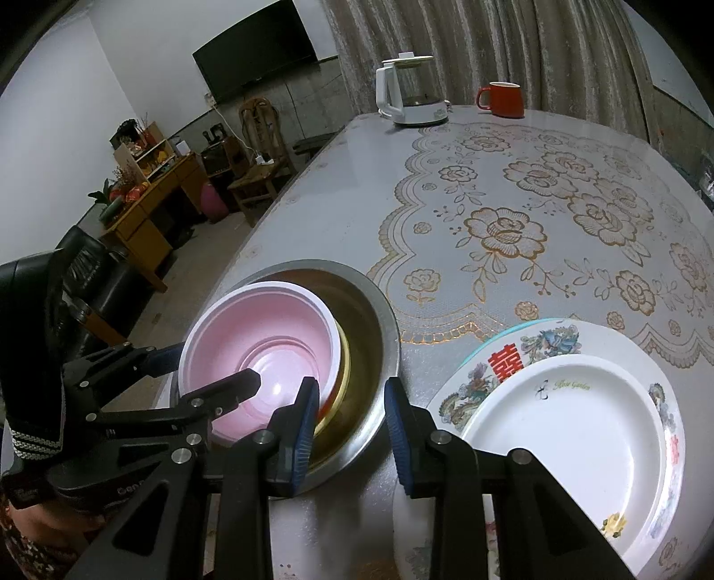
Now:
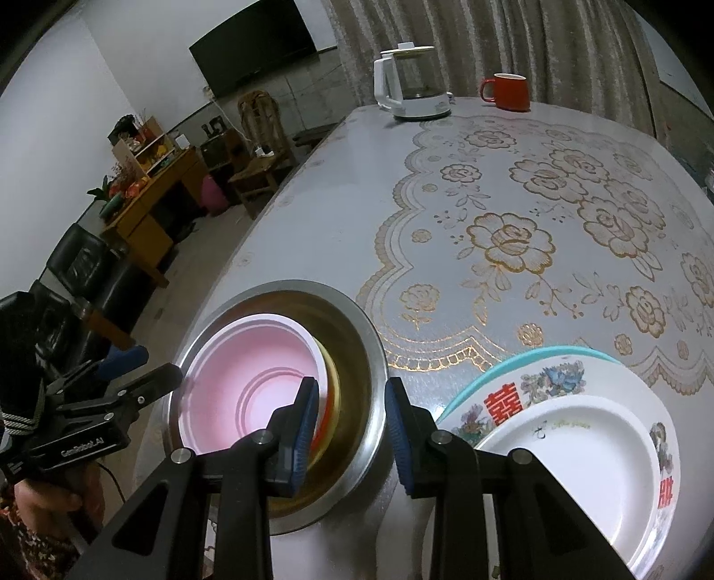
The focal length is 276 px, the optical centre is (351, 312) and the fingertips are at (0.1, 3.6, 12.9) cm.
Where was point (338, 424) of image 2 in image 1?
[345, 397]
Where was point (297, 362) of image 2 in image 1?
[305, 333]
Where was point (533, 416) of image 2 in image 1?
[535, 373]
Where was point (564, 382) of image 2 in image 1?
[561, 344]
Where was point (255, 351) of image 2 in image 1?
[260, 318]
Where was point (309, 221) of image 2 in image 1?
[314, 217]
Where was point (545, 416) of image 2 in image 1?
[546, 374]
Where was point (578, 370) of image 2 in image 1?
[573, 334]
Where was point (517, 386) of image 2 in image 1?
[518, 347]
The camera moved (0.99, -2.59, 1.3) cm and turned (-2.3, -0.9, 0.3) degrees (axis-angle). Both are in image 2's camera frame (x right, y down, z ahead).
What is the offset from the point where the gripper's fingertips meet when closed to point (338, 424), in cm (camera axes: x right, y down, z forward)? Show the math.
In image 1: (345, 397)
Lens distortion: too large to triangulate
Depth by eye: about 13.8 cm
Right of the camera: about -0.6 cm
Down from the camera: about 6.0 cm
From the fingertips = (right, down, depth) - fingertips = (-0.6, 6.0, 13.8) - (0.1, 3.6, 12.9) = (-0.7, 2.4, 0.9) cm
Is that point where the fingertips would close? no
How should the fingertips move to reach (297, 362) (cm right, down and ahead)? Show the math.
In image 1: (305, 333)
Lens distortion: small
With the camera's turn undone = (305, 333) rotated by (2.3, 0.9, -0.3) degrees = (310, 322)
Shift in y = 322 - 362 = -40 px
Pixels from centre = 322 - 312 = 10 px
Depth = (focal length * move down - pixels from centre * move ahead) / shift = (276 * (-2.59) - 10 * 1.3) / (-40) = (-714.84 - 13) / (-40) = -727.84 / (-40) = 18.2 cm
Right of the camera = (x - centre x) * depth / focal length = (297 - 351) * 18.2 / 276 = -3.6 cm
Down from the camera = (y - centre y) * depth / focal length = (362 - 312) * 18.2 / 276 = 3.3 cm
From the fingertips = (right, down, depth) - fingertips = (-3.6, 3.3, 18.2) - (0.1, 3.6, 12.9) = (-3.7, -0.3, 5.3) cm
Is that point where the fingertips would close? no
